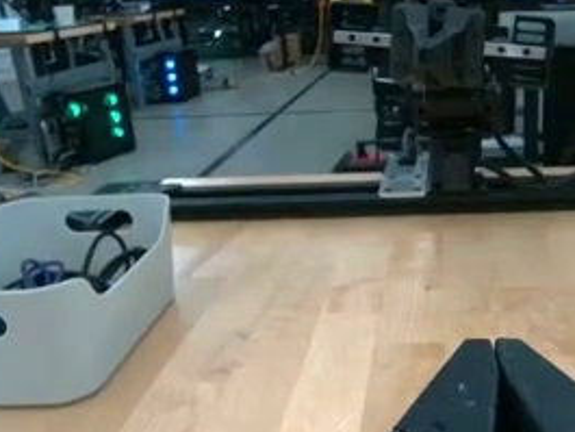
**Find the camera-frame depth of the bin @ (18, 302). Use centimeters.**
43.4 cm

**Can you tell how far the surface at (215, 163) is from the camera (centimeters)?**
452.4 cm

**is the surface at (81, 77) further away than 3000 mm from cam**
yes

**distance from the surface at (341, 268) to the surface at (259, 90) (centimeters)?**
609.7 cm

